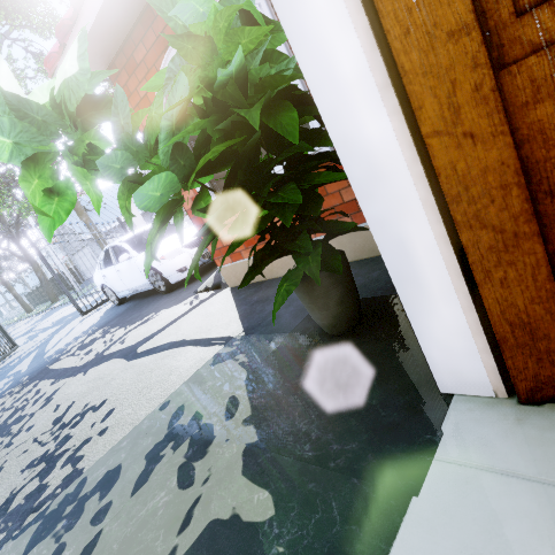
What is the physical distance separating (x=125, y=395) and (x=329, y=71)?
3.36 m

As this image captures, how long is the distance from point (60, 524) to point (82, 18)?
4219 mm

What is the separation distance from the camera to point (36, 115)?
63.0 inches

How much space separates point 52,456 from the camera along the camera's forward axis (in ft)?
9.61

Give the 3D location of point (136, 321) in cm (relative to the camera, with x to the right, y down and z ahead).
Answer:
(-250, 78, 649)

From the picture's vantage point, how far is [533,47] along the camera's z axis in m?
0.65

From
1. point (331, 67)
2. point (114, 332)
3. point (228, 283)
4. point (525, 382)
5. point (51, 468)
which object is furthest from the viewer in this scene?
point (114, 332)

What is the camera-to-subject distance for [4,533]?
223 centimetres

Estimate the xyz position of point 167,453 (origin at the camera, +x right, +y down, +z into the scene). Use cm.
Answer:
(-57, 92, 189)

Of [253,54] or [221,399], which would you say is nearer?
[253,54]

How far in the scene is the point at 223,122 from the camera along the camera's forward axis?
4.40ft

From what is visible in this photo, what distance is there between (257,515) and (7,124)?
1.67m

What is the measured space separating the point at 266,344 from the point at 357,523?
1.72 meters

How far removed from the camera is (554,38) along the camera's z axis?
2.08ft

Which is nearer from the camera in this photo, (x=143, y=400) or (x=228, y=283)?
(x=143, y=400)

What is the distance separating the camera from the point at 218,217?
1478mm

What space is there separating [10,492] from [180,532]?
2.49m

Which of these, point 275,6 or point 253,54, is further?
point 253,54

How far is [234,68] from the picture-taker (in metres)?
1.21

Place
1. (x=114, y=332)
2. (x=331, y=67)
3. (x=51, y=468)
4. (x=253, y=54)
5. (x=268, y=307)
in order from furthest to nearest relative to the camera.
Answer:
(x=114, y=332) > (x=268, y=307) > (x=51, y=468) > (x=253, y=54) > (x=331, y=67)

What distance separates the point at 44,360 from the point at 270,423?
778 centimetres

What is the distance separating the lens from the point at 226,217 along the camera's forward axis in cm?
144

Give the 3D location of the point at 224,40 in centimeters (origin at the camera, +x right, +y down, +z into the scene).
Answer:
(-19, -85, 134)
